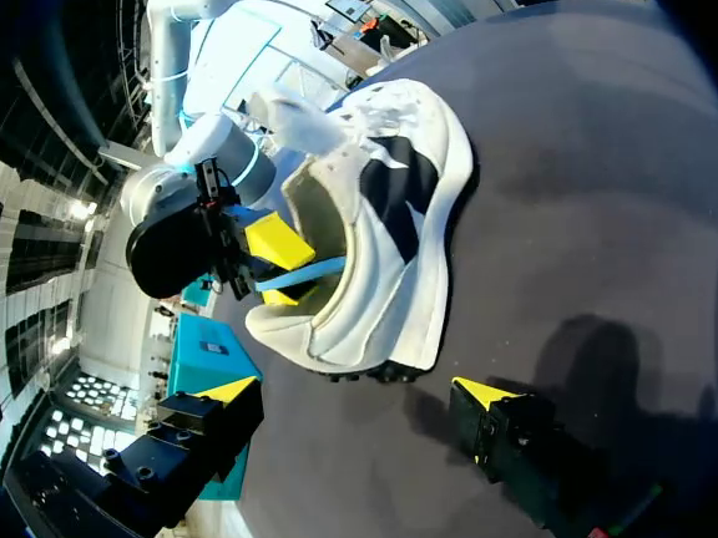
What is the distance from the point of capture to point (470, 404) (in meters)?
0.079

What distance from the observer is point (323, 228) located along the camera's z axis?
0.196 m

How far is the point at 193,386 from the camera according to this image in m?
0.298

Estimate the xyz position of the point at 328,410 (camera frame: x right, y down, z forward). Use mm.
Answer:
(-31, 143, 239)

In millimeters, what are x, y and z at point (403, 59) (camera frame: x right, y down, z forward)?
(88, -420, 397)

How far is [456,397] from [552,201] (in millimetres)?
146

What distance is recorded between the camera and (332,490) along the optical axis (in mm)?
192

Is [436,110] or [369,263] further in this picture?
[436,110]

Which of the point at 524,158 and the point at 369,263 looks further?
the point at 524,158

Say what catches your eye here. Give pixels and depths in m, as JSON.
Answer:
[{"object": "shoe", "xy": [383, 253], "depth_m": 0.153}, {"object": "insole", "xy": [304, 275], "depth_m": 0.153}]

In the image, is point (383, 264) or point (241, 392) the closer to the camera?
point (241, 392)

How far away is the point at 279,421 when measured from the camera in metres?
0.299

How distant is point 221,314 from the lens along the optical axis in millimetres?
737

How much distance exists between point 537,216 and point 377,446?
0.215m

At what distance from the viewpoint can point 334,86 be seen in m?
2.600

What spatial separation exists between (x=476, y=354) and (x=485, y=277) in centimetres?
5.3

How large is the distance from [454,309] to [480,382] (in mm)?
57

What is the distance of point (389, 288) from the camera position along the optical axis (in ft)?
0.508
